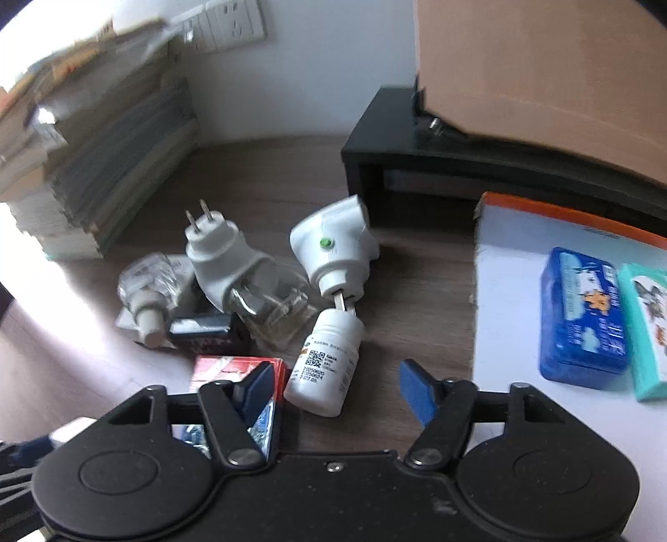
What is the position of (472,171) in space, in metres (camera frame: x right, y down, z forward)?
(0.095, -0.085, 0.192)

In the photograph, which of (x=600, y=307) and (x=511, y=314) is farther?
(x=511, y=314)

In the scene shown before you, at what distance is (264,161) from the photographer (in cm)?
38.4

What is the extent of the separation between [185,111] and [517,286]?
0.54m

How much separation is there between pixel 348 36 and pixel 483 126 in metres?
0.25

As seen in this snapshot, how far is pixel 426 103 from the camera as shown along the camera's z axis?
194mm

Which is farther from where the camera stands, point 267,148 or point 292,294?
point 267,148

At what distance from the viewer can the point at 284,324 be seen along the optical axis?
8.13 inches

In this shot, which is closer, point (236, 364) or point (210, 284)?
point (236, 364)

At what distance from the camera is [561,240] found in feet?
0.64

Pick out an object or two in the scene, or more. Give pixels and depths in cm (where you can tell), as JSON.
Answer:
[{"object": "white pill bottle", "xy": [323, 367], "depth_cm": 15.9}, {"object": "white tray", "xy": [512, 292], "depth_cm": 20.0}, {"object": "blue tin", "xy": [581, 316], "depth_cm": 14.3}, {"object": "red card box", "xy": [234, 367], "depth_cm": 17.8}, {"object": "teal box", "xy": [648, 325]}]

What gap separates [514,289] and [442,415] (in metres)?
0.17

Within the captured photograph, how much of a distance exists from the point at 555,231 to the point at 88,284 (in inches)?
18.97

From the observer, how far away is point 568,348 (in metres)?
0.14

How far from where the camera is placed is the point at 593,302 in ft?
0.48

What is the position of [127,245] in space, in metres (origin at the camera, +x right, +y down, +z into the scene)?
(-0.259, -0.057, 0.320)

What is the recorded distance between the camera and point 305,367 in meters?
0.16

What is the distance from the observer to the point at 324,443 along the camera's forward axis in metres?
0.16
